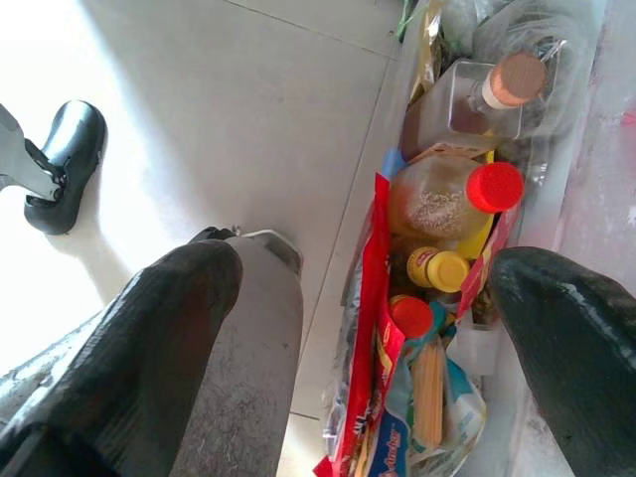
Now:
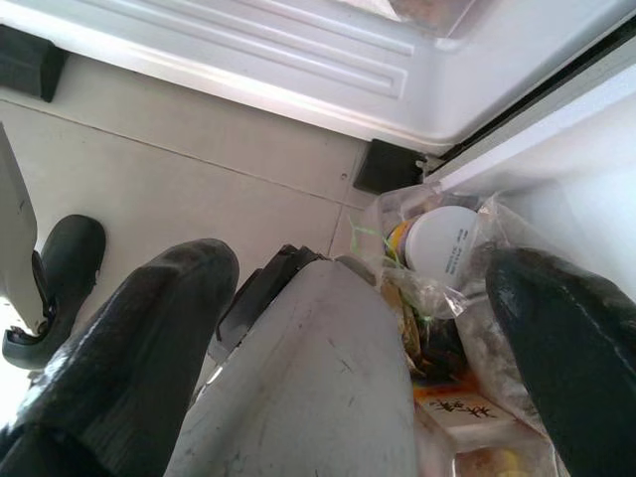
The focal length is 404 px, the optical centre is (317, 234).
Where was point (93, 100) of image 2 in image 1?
out of view
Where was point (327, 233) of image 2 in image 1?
[375, 83]
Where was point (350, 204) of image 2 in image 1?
[396, 58]
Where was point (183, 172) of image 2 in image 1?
[250, 28]
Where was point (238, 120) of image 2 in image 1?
out of view
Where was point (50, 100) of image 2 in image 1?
out of view
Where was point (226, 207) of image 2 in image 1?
[288, 59]
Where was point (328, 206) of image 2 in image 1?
[376, 59]
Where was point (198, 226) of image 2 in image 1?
[265, 75]
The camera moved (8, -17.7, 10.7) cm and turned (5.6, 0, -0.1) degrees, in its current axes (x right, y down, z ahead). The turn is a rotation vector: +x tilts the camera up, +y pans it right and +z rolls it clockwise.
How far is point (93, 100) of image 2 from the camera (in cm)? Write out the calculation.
Same point in image 1: out of view, so can't triangulate
Depth ~ 55.9 cm
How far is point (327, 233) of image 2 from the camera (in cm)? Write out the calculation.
Same point in image 1: (375, 83)
Lens distortion: small
With the camera's turn undone = (375, 83) rotated by (-5.6, 0, 0.1) degrees = (373, 127)
Parallax in y = 127 - 233 = -106 px
Pixels from centre = 127 - 234 = -107 px
Depth = (focal length * move down - pixels from centre * move ahead) / parallax = (404 * (-17.7) - (-107) * 10.7) / (-106) = (-7150.8 - (-1144.9)) / (-106) = -6005.9 / (-106) = 56.7 cm
